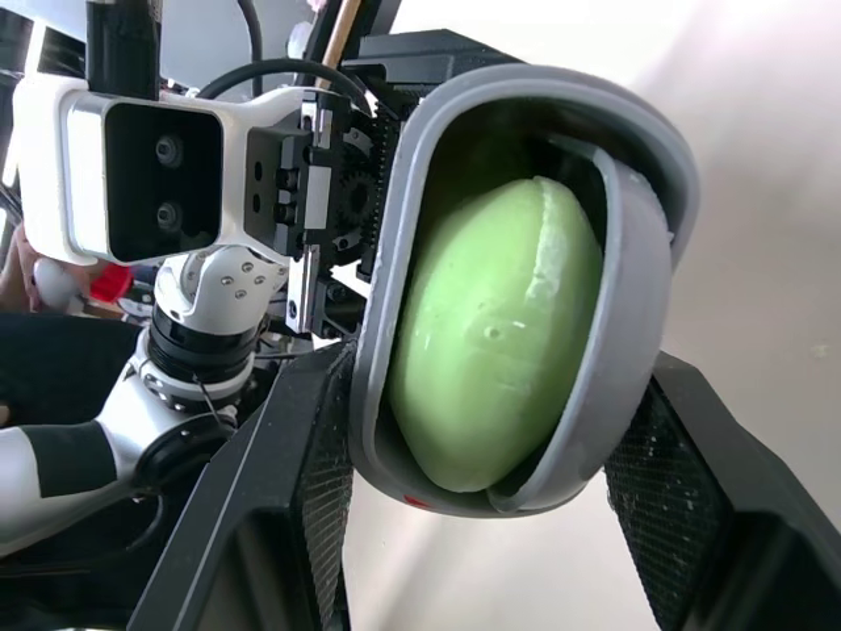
Input: Numbering them 1 and 2 from the right in this photo, which gets number 1, the green soap bar or the grey lid?
Output: The grey lid
Input: Which edge should a side-to-side scan start from, left or right, if the green soap bar is meant to come after the grey lid?
Output: Right
